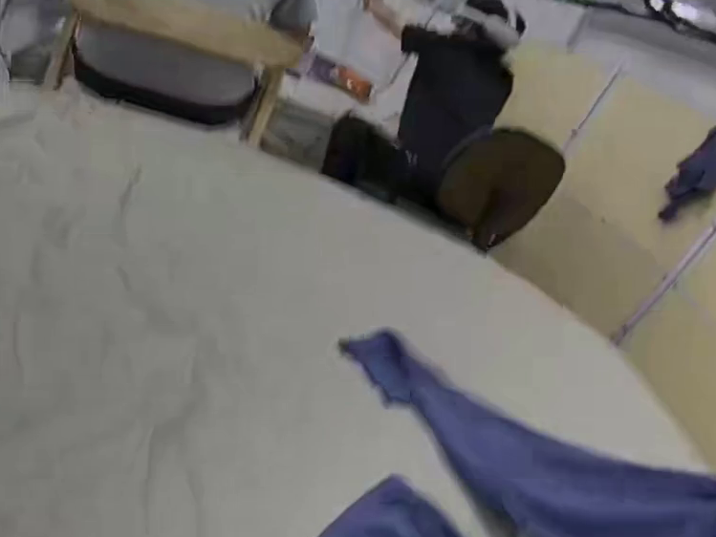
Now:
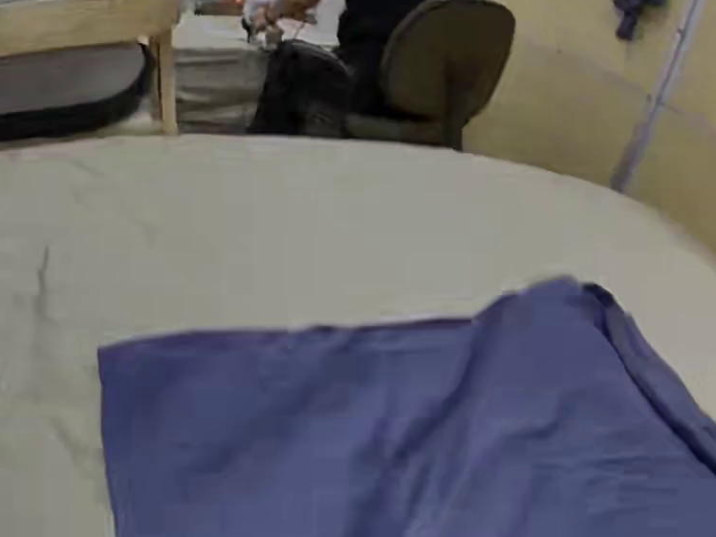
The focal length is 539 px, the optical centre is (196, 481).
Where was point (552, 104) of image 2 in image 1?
[577, 255]
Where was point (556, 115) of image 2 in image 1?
[578, 265]
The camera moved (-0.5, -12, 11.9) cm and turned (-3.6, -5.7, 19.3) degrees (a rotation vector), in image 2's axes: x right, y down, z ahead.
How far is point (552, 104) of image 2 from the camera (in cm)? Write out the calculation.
Same point in image 1: (577, 255)
Lens distortion: too large to triangulate
Depth ≈ 132.6 cm
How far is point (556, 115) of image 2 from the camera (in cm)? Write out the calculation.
Same point in image 1: (578, 265)
Lens distortion: too large to triangulate
Depth ≈ 132.7 cm
